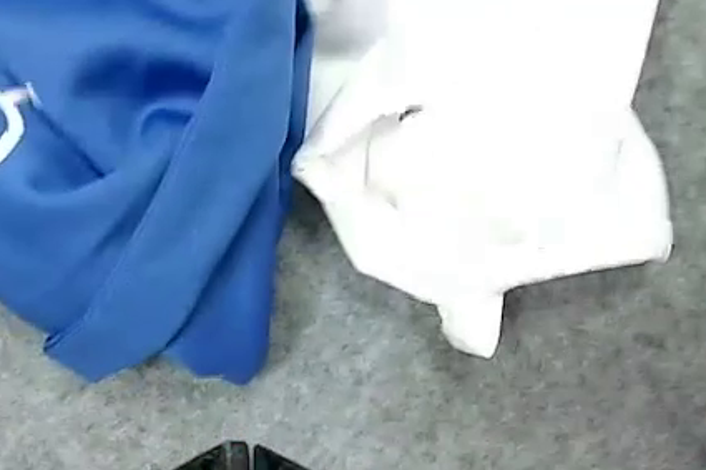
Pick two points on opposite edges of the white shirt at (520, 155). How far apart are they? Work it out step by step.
Real size ≈ 10.6 cm
Edge pixels: (298, 155), (658, 155)
Size in pixels = 658 − 298 = 360 px
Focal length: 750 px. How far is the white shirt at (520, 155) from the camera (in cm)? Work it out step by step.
Depth = focal length × real size / size in pixels = 750 × 10.6 / 360 = 22.1 cm
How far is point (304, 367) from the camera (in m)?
0.251
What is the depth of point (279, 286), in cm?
24.6
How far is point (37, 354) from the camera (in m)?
0.249
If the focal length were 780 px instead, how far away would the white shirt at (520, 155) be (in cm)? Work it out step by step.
Depth = focal length × real size / size in pixels = 780 × 10.6 / 360 = 23.0 cm
